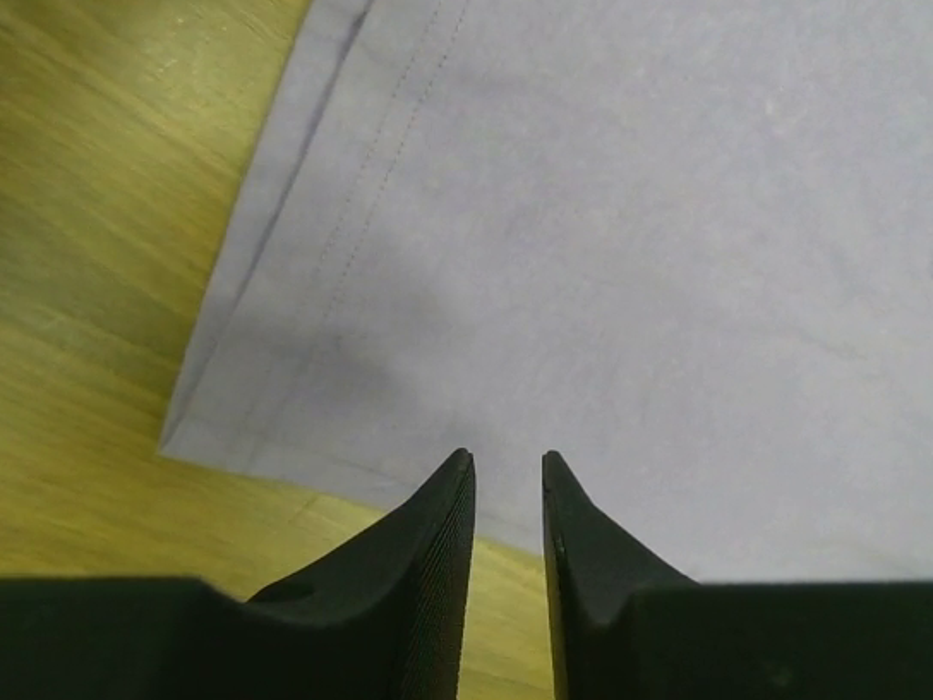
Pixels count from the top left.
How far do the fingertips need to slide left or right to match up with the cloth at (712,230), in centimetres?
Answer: 6.4 cm to the right, more or less.
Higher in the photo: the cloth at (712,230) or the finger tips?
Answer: The cloth at (712,230) is higher in the photo.
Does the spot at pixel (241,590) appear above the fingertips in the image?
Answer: No.
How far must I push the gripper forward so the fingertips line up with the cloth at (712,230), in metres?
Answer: About 0.094 m along the axis.
